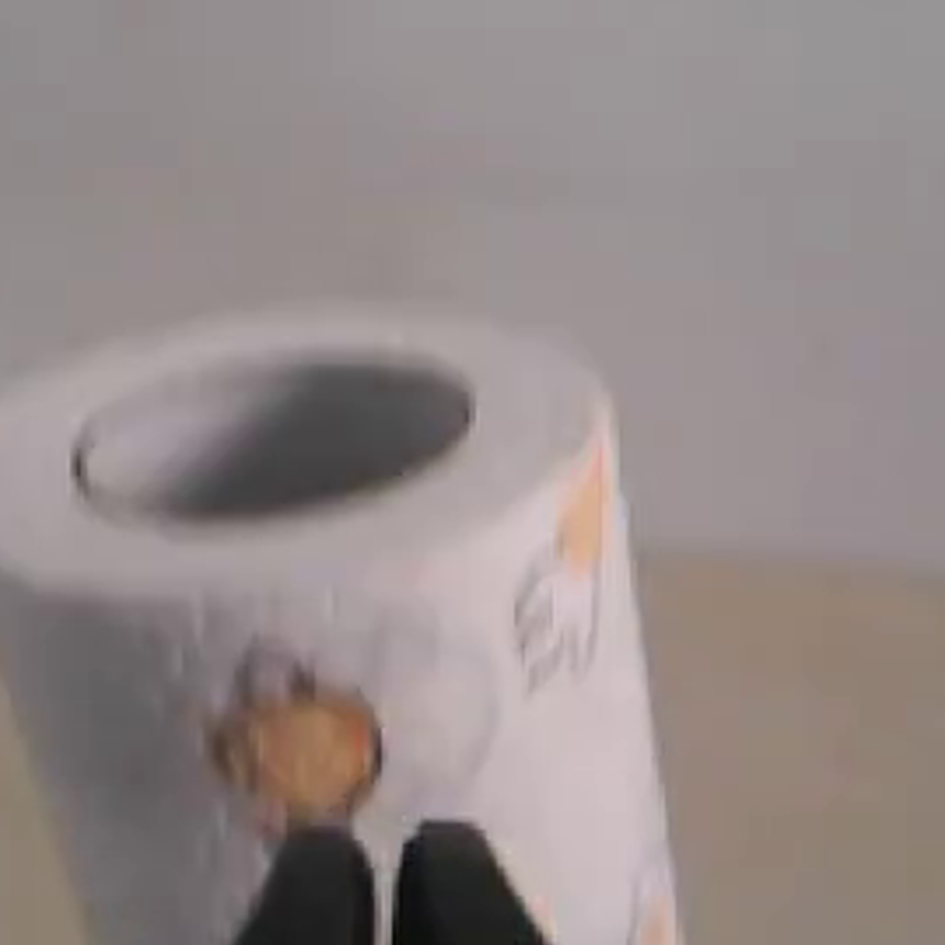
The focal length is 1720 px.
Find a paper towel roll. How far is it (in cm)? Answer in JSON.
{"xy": [306, 558], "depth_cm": 18.0}
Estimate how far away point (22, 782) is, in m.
0.571
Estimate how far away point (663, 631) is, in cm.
60.8
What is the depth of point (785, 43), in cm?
53.4
